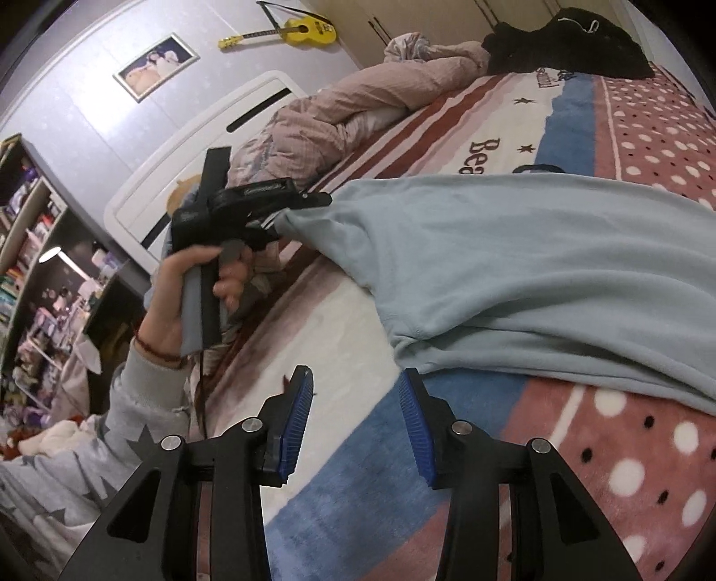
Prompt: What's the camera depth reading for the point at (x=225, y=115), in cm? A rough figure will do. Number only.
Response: 125

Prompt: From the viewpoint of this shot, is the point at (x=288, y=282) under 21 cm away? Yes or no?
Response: No

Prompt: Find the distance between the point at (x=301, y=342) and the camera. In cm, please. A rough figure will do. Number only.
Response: 27

